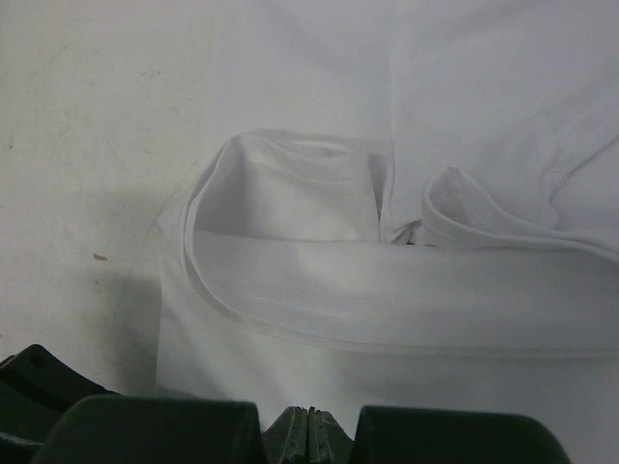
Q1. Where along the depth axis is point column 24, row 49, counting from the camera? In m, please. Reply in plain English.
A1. The distance from the camera to point column 24, row 49 is 0.230 m.

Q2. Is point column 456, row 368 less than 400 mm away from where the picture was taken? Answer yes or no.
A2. yes

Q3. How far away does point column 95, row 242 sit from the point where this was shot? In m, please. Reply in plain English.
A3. Point column 95, row 242 is at a depth of 0.236 m.

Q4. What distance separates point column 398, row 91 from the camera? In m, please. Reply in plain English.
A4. Relative to the camera, point column 398, row 91 sits at a depth of 0.158 m.

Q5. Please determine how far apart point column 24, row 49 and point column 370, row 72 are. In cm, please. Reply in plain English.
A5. The 3D distance between point column 24, row 49 and point column 370, row 72 comes to 21.6 cm.

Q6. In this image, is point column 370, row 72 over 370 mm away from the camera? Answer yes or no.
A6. no

